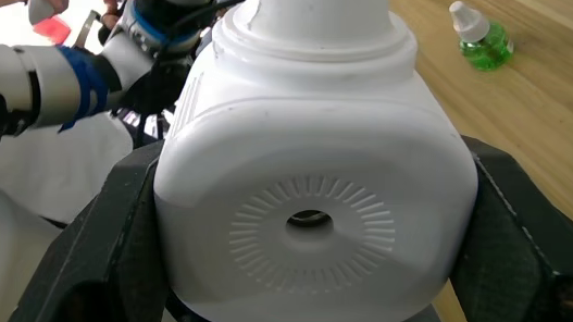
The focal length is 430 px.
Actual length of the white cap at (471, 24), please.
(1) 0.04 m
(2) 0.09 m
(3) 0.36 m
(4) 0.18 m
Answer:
(1)
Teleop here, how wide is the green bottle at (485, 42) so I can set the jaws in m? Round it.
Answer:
0.04 m
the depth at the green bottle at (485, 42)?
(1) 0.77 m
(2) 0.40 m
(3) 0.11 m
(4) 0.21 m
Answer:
(2)
